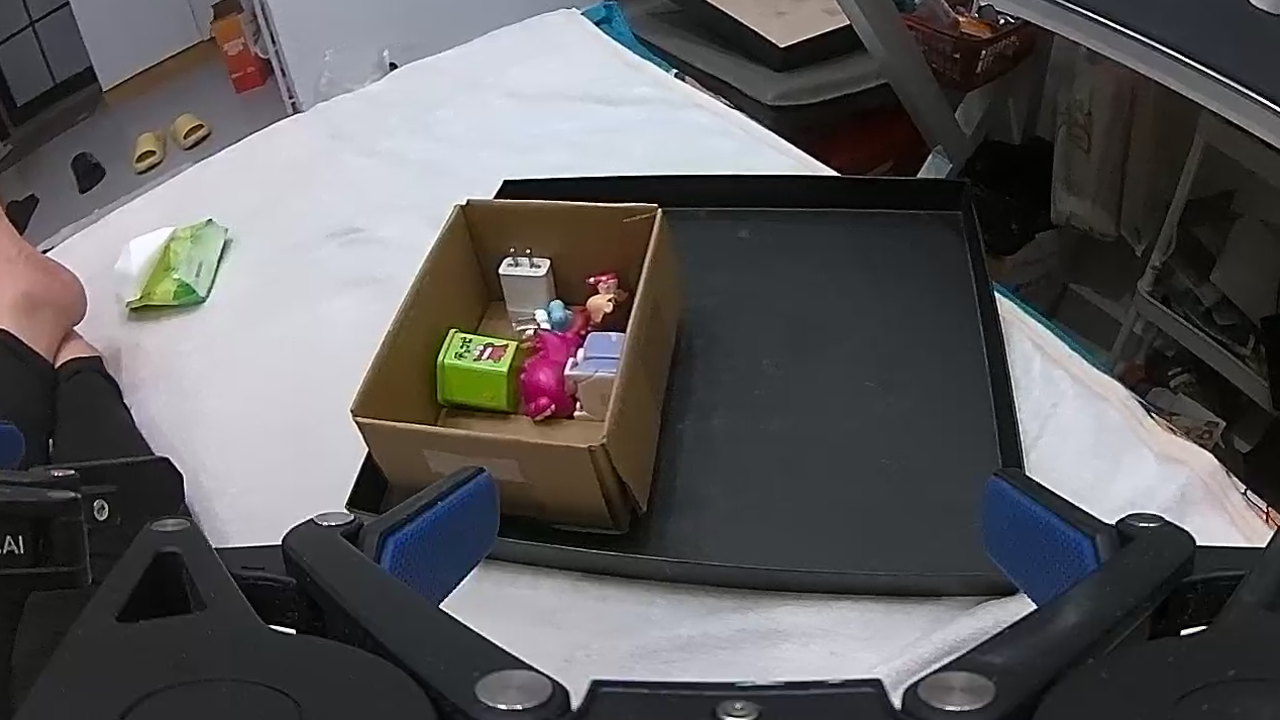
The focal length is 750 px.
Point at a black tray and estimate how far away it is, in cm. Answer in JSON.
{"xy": [836, 425], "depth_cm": 48.4}
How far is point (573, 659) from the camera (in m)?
0.37
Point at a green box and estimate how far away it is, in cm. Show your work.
Pixel: (476, 366)
Edges: (474, 408), (483, 336)
Apparent size = √((483 - 474)² + (408 - 336)²) = 73 px
True size ≈ 4.8 cm
Distance = focal length · true size / apparent size = 750 · 4.8 / 73 = 49.3 cm
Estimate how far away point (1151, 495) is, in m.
0.41
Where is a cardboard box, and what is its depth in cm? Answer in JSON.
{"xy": [572, 471], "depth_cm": 37.4}
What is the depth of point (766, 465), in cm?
46.4
